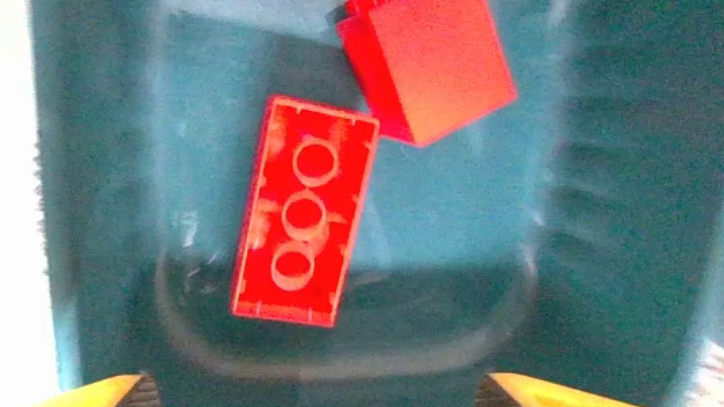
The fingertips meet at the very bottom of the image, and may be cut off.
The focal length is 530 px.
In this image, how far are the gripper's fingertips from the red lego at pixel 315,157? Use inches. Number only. 3.0
